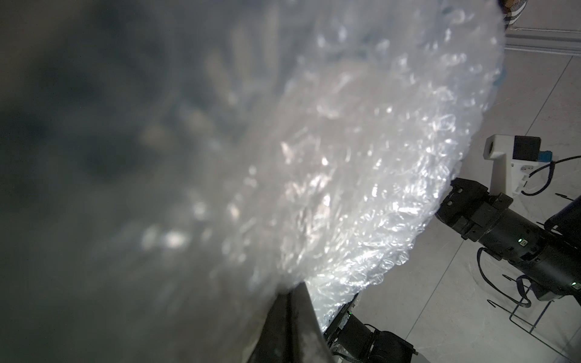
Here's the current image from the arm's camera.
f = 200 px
> In this picture, how far from the camera is the spot at (x=408, y=140) (cm)?
7.4
> Looking at this photo, what's the depth of the spot at (x=368, y=51) (cm)?
5.2
> Depth order question: does the spot at (x=387, y=100) come after the spot at (x=381, y=242) going away from the camera? Reply YES or NO.
NO
> how far away is the spot at (x=399, y=203) from the camera in this shot
Use cm.
9.5
> Give me the depth of the spot at (x=484, y=235). Use cm.
27.7
> What's the distance from my viewpoint to the spot at (x=311, y=345) (cm)?
6.2
